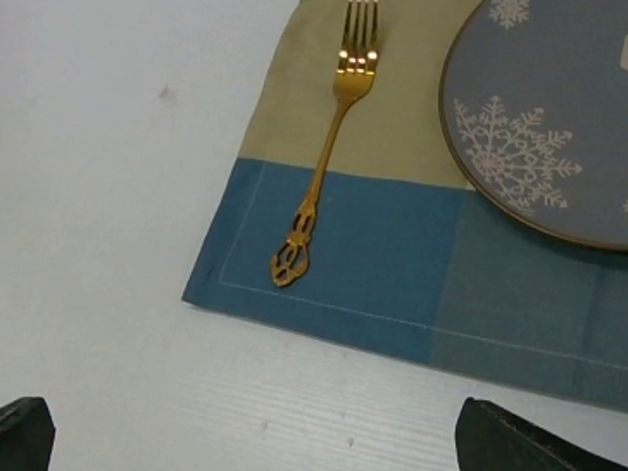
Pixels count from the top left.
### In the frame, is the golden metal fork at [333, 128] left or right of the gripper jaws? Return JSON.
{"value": "right"}

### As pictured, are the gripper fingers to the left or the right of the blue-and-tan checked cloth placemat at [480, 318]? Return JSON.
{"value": "left"}

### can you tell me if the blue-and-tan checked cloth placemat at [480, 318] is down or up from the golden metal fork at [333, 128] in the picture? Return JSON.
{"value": "down"}

